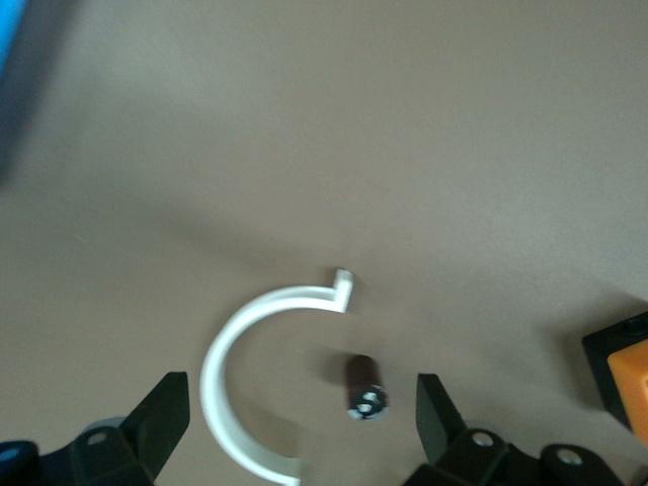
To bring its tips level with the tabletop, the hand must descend 14.5 centimetres.
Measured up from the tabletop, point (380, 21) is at 0.0 centimetres.
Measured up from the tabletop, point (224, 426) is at 1.9 centimetres.
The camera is 29.5 centimetres above the tabletop.
